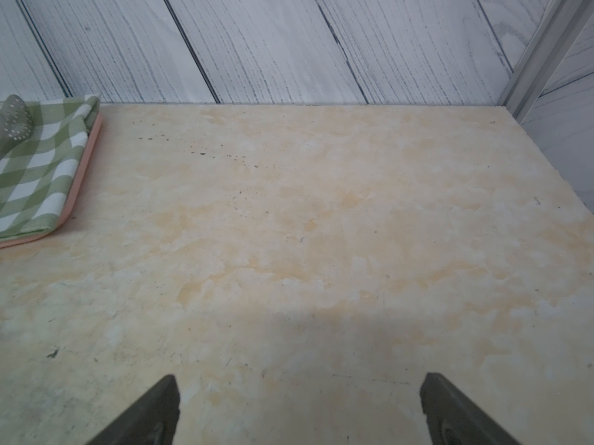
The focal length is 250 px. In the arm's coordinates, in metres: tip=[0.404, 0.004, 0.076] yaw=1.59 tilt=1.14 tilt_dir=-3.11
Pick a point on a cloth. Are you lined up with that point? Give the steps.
Cloth: at (28, 185)
Spot straight below the gripper: (306, 403)
Error right in the image ≈ -0.266 m
Error up in the image ≈ 0.163 m
Image right, in the arm's axes = (cos(yaw), sin(yaw)) = (cos(1.59), sin(1.59)) = (-0.019, 1.000)
Image up, in the arm's axes = (-sin(yaw), cos(yaw)) = (-1.000, -0.019)
Move = error right × image right + error up × image up = -0.266 × (-0.019, 1.000) + 0.163 × (-1.000, -0.019) = (-0.158, -0.269) m
Target = tip + move = (0.404, 0.004) + (-0.158, -0.269) = (0.246, -0.265) m
Distance to move = √((-0.158)² + (-0.269)²) = 0.312 m
Lined up (within 0.02 m)? 0.312 ≥ 0.02, so no
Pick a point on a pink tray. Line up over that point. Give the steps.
Pink tray: at (82, 173)
Spot straight below the gripper: (306, 403)
Error right in the image ≈ -0.223 m
Error up in the image ≈ 0.178 m
Image right, in the arm's axes = (cos(yaw), sin(yaw)) = (cos(1.59), sin(1.59)) = (-0.019, 1.000)
Image up, in the arm's axes = (-sin(yaw), cos(yaw)) = (-1.000, -0.019)
Move = error right × image right + error up × image up = -0.223 × (-0.019, 1.000) + 0.178 × (-1.000, -0.019) = (-0.174, -0.226) m
Target = tip + move = (0.404, 0.004) + (-0.174, -0.226) = (0.230, -0.222) m
Distance to move = √((-0.174)² + (-0.226)²) = 0.285 m
Lined up before moving (within 0.02 m)? 0.285 ≥ 0.02, so no
